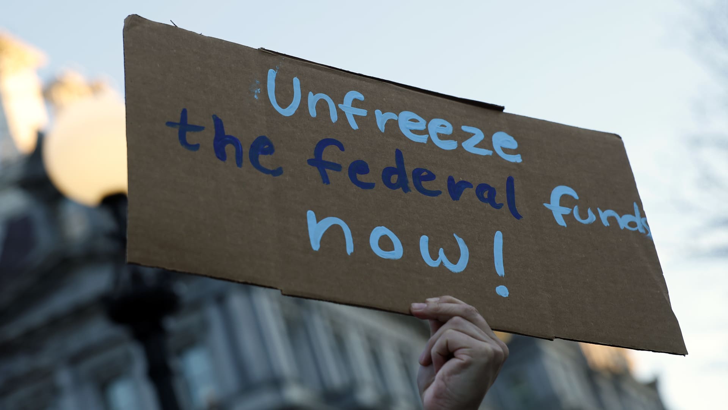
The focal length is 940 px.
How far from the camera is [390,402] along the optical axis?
26656 millimetres

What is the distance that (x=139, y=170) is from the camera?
223 centimetres

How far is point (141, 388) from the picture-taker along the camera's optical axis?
23125 mm

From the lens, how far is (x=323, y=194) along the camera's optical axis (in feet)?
8.17

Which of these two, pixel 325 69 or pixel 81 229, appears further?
pixel 81 229

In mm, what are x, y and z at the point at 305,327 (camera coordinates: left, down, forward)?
(1541, 3196, 24516)

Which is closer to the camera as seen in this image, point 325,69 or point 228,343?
point 325,69

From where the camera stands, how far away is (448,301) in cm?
245

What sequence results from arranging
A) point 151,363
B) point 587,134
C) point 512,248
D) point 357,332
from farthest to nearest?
point 357,332
point 151,363
point 587,134
point 512,248

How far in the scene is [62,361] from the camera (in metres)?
24.0

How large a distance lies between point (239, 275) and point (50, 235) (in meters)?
25.1

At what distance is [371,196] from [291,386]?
19798mm

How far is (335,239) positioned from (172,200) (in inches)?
17.5

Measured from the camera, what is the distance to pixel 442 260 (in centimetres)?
258

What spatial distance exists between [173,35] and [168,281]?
10.4 ft

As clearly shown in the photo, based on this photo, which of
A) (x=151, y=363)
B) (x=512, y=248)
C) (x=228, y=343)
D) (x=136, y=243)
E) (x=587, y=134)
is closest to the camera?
(x=136, y=243)

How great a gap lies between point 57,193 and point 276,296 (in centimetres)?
730

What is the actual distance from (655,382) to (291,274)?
6668cm

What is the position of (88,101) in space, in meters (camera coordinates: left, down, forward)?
(1.71, -0.64, 5.84)

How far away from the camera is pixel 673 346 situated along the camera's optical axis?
2.85 meters

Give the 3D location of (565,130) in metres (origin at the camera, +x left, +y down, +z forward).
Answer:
(-0.68, -0.25, 3.18)

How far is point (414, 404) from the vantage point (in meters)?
30.1

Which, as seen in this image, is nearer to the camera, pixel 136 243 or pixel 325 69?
pixel 136 243
